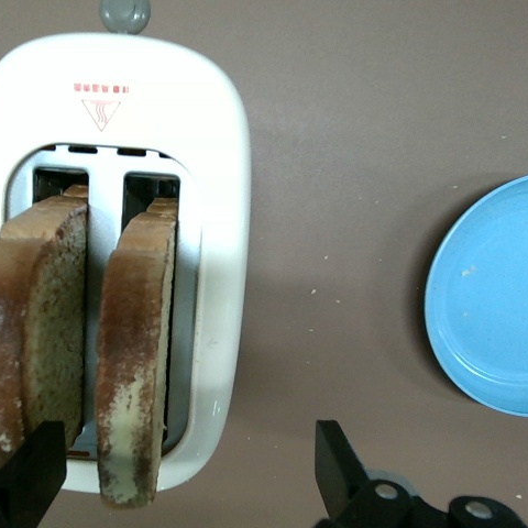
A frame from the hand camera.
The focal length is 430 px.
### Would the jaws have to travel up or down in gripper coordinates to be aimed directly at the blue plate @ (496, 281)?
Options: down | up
up

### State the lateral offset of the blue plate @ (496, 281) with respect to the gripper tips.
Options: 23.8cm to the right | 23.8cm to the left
23.8cm to the right

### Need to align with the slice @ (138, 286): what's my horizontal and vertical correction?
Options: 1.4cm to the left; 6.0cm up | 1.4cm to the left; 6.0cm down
1.4cm to the left; 6.0cm up

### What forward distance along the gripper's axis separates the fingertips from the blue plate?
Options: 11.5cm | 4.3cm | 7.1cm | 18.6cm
18.6cm

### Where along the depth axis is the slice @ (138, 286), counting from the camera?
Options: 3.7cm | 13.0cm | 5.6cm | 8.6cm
13.0cm

